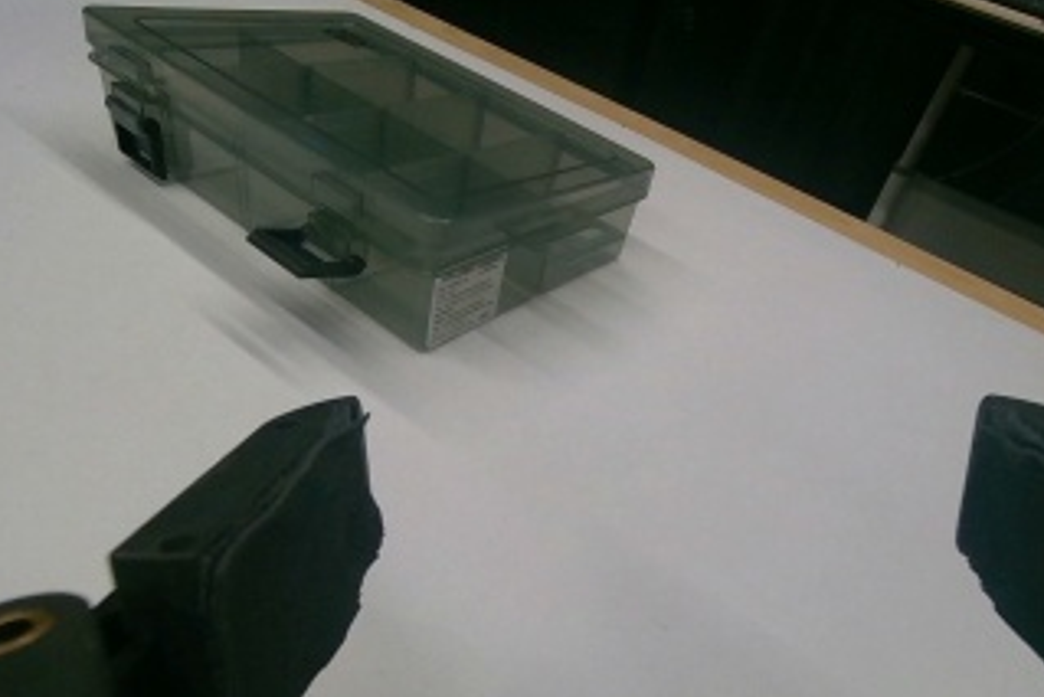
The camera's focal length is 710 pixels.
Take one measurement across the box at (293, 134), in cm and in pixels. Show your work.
Actual size ≈ 21.6 cm
Opposite edges: (86, 30), (575, 275)
Apparent size = √((575 - 86)² + (275 - 30)²) = 547 px
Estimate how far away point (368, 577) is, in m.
0.174
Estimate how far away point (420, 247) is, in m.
0.218
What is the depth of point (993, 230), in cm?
156.1
